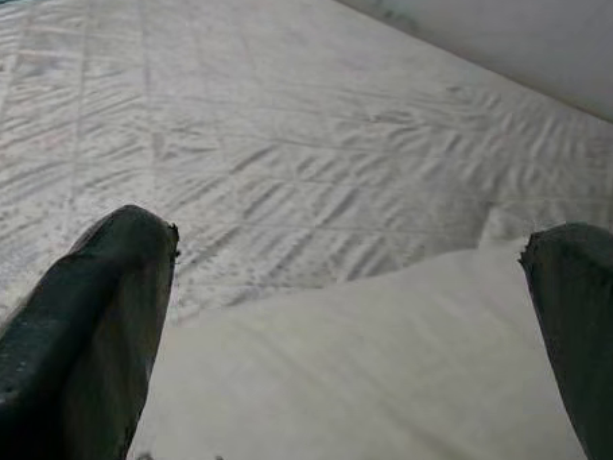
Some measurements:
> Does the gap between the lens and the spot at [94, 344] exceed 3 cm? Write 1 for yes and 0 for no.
1
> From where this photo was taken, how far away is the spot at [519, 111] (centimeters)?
108.6
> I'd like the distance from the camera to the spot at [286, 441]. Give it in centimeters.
31.5
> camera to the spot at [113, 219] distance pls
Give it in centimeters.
8.8
